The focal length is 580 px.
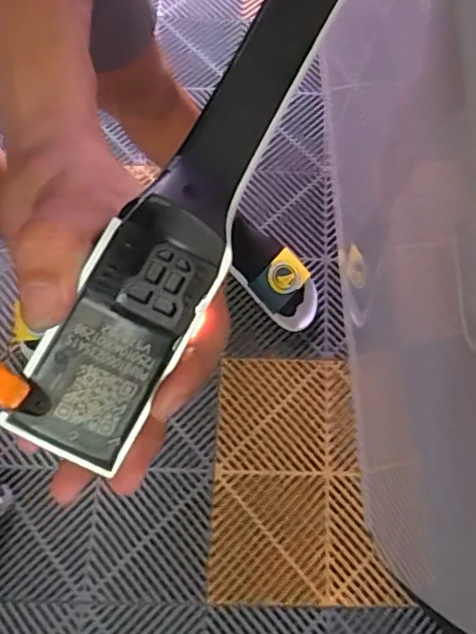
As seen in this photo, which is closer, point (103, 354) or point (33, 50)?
point (103, 354)

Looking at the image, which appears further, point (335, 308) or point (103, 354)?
point (335, 308)

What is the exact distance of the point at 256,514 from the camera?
1055 millimetres

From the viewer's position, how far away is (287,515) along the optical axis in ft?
3.45

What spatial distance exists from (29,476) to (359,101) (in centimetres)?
84.3

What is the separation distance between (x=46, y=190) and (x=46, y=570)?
97.0 centimetres

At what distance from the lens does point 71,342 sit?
0.21m

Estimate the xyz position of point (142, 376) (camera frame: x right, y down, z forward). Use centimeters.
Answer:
(-3.4, 2.0, 21.9)

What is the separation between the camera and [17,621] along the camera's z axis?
103.8 cm

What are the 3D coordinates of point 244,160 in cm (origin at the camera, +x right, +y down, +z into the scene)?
(0.3, -6.6, 23.8)

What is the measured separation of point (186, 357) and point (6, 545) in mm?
983

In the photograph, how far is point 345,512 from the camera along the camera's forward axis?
1046 mm

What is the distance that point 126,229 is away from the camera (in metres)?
0.20

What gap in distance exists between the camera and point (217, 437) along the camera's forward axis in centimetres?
109.6

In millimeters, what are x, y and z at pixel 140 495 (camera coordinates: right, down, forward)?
(-161, 294, 1071)

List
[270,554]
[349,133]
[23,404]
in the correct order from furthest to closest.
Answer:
[270,554] → [349,133] → [23,404]

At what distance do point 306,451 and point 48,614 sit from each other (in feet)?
1.57

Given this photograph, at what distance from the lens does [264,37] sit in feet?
0.75

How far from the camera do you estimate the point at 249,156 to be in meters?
0.24

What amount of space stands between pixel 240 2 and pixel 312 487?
3.629 ft

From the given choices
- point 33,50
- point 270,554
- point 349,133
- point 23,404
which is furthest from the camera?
point 270,554

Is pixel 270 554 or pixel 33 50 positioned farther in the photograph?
pixel 270 554

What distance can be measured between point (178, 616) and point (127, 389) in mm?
931
